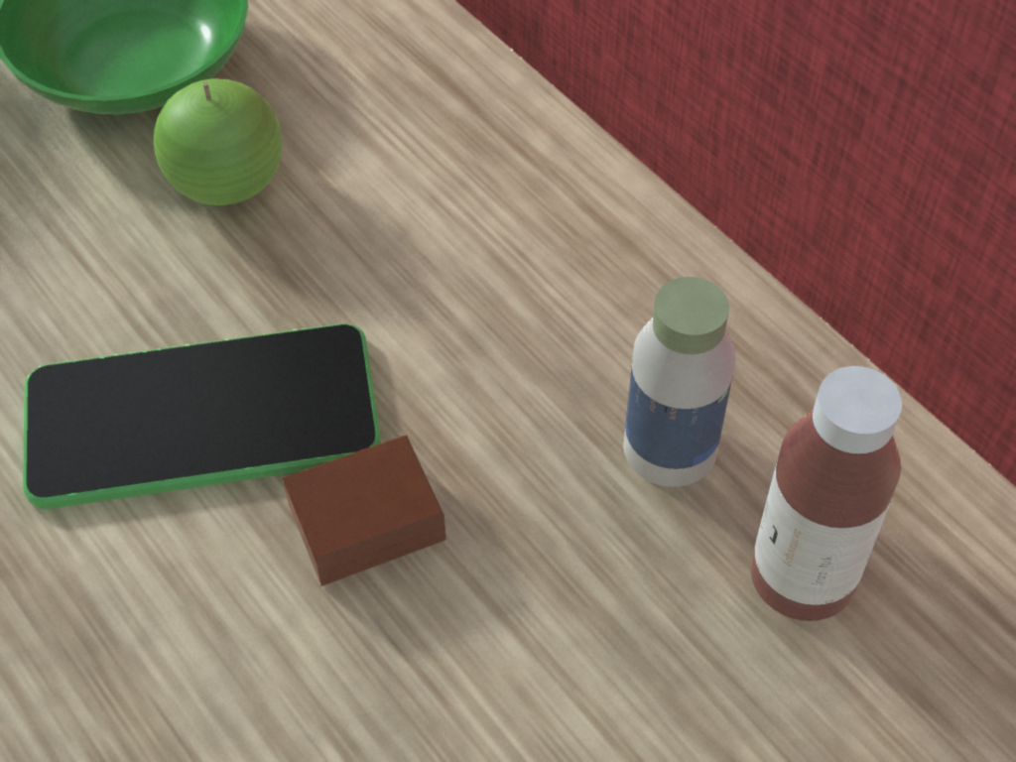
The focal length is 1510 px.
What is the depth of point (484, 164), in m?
0.795
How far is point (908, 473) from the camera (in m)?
0.682
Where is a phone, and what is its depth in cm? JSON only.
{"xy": [195, 415], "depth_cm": 69.2}
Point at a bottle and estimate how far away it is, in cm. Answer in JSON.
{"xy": [680, 384], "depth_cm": 61.8}
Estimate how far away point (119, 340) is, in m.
0.728
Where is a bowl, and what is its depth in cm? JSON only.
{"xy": [117, 49], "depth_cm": 84.3}
